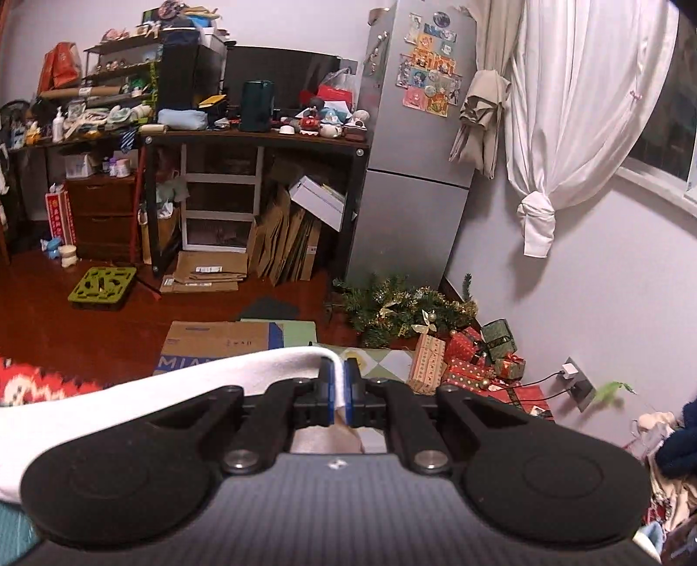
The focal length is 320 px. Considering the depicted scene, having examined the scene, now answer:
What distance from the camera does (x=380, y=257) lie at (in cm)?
136.3

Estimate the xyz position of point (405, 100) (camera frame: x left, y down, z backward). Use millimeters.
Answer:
(-228, -697, -1021)

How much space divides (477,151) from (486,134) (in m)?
0.07

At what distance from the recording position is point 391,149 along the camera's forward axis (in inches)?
44.28

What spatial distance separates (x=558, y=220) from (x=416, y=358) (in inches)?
26.41

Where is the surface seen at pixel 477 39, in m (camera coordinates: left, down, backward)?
(-0.499, -0.937, -0.853)

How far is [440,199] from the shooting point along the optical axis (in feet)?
4.12

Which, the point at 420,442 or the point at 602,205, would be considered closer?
the point at 420,442

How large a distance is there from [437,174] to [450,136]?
170 millimetres

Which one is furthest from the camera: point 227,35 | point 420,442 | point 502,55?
point 227,35

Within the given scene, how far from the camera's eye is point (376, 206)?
4.081 feet

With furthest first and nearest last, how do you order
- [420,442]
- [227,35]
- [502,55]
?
1. [227,35]
2. [502,55]
3. [420,442]

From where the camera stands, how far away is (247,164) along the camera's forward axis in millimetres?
1447

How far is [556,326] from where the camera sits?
835 mm

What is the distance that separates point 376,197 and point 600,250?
83.3 centimetres

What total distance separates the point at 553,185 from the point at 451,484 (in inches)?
37.64

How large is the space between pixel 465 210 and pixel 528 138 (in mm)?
534

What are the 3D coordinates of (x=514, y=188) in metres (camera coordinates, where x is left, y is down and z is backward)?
(-0.559, -0.337, -0.911)

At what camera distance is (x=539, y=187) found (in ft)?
2.59

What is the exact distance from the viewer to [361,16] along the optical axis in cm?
122.4

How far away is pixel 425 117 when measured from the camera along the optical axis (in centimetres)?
105.9

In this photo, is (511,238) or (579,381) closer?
(579,381)

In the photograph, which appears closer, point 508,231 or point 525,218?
point 525,218
